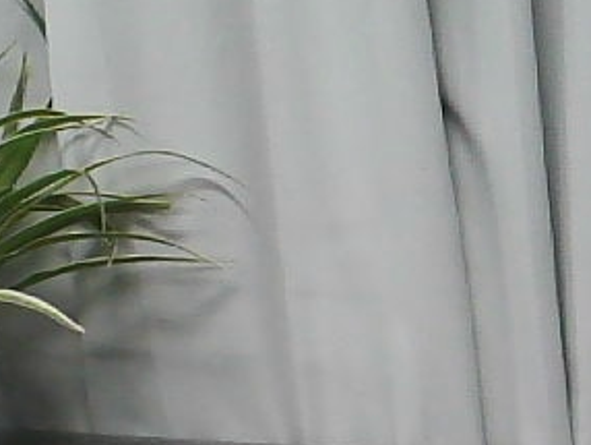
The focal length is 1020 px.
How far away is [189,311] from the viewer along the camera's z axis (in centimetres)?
90.8

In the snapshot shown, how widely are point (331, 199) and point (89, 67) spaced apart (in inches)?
8.95

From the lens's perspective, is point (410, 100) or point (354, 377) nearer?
point (410, 100)

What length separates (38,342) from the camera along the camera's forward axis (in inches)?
38.46

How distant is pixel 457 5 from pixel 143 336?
0.40 metres

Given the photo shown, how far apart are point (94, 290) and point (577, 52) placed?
0.47 metres

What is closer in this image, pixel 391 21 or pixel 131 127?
pixel 391 21

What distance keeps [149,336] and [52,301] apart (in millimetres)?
99

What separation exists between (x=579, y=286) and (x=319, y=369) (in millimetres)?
243

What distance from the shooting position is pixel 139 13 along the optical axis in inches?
33.48

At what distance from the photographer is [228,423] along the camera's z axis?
0.92 m

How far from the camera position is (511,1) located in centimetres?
73.7

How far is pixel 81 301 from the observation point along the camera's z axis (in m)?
0.94

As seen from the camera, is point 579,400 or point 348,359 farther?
point 348,359

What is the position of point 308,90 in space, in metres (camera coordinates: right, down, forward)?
(0.011, -0.105, 0.818)

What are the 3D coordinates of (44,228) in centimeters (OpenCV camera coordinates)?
(-20.1, 0.6, 86.0)

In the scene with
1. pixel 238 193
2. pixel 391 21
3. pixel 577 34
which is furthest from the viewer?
pixel 238 193

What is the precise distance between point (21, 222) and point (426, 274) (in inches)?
13.35

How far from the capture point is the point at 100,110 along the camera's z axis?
0.88 meters

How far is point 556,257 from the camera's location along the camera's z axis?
0.78 meters

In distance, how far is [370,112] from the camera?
2.630ft

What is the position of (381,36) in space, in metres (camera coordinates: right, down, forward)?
(0.065, -0.141, 0.779)

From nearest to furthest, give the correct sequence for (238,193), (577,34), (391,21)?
(577,34) → (391,21) → (238,193)
